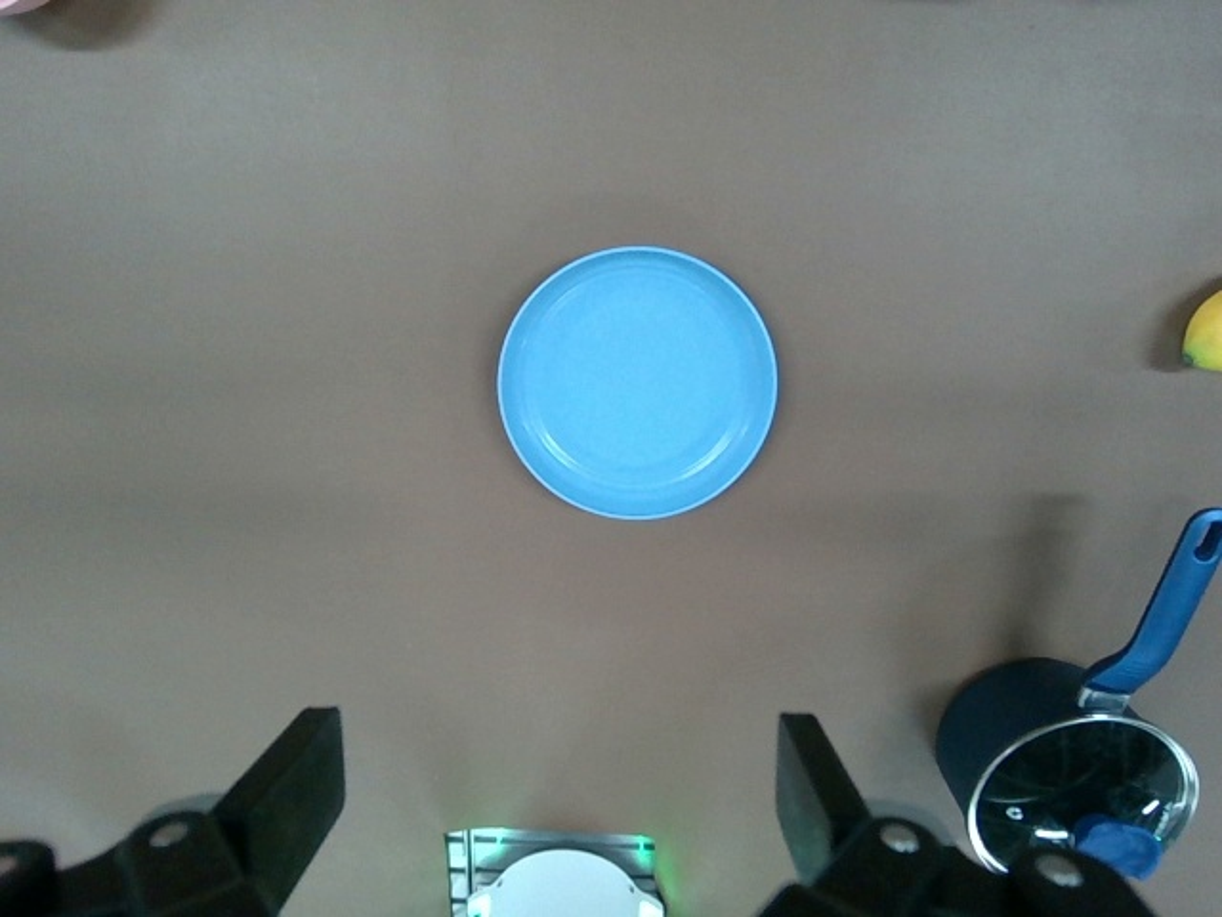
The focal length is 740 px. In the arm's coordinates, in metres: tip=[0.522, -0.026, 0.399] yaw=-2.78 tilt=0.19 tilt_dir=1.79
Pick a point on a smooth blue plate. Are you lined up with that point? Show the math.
Smooth blue plate: pixel (638, 383)
Going straight down, the gripper lands at: (608, 382)
Offset right in the image ~ 0.021 m
Offset up in the image ~ -0.001 m
Image right, in the arm's axes = (cos(yaw), sin(yaw)) = (cos(-2.78), sin(-2.78)) = (-0.935, -0.354)
Image up, in the arm's axes = (-sin(yaw), cos(yaw)) = (0.354, -0.935)
Move = offset right * image right + offset up * image up = 0.021 * (-0.935, -0.354) + (-0.001) * (0.354, -0.935) = (-0.020, -0.006) m
New position = tip + move = (0.522, -0.026) + (-0.020, -0.006) = (0.502, -0.032) m
Distance to move = sqrt((-0.020)**2 + (-0.006)**2) = 0.021 m
Lined up (within 0.02 m)? 0.021 >= 0.02, so no
